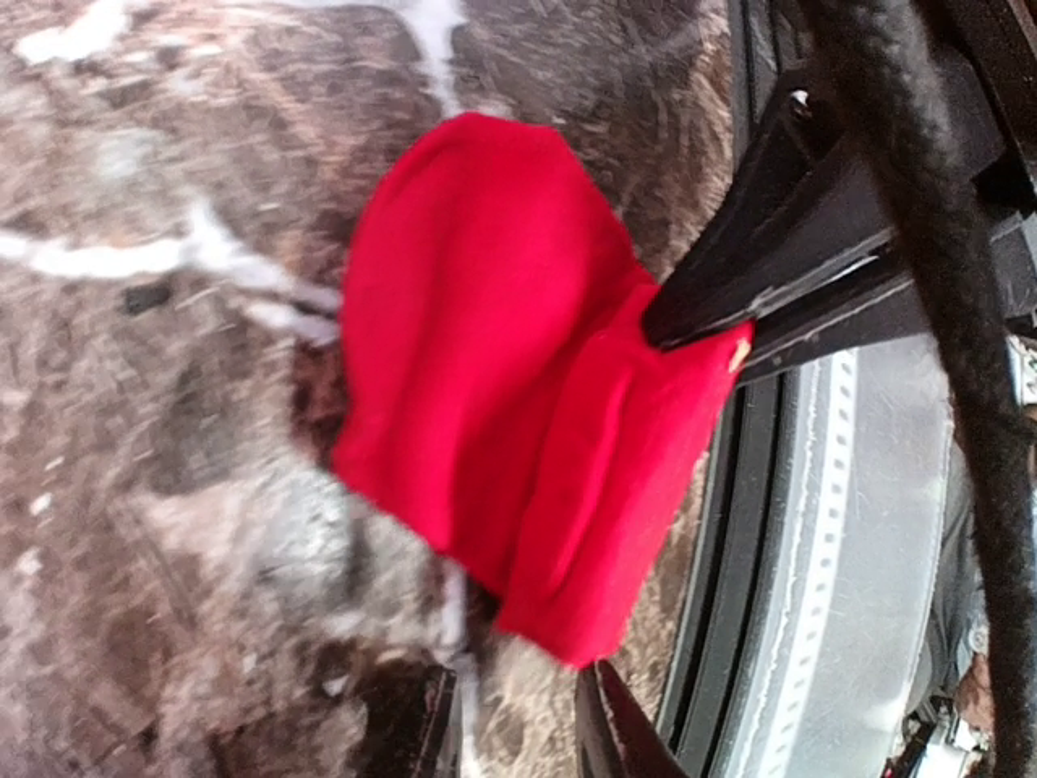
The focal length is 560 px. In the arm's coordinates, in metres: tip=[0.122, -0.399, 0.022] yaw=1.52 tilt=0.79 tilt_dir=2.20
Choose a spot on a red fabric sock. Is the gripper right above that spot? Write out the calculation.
Red fabric sock: at (520, 428)
Spot straight below the gripper: (475, 659)
Offset right in the picture ≈ 0.004 m
Offset up in the picture ≈ 0.045 m
Picture right, in the arm's axes = (cos(yaw), sin(yaw)) = (cos(1.52), sin(1.52)) = (0.051, 0.999)
Picture up, in the arm's axes = (-sin(yaw), cos(yaw)) = (-0.999, 0.051)
Move = offset right × picture right + offset up × picture up = 0.004 × (0.051, 0.999) + 0.045 × (-0.999, 0.051) = (-0.045, 0.006) m
Goal = tip + move = (0.122, -0.399) + (-0.045, 0.006) = (0.077, -0.393) m
Distance to move = √((-0.045)² + 0.006²) = 0.045 m
Lined up (within 0.02 m)? 0.045 ≥ 0.02, so no
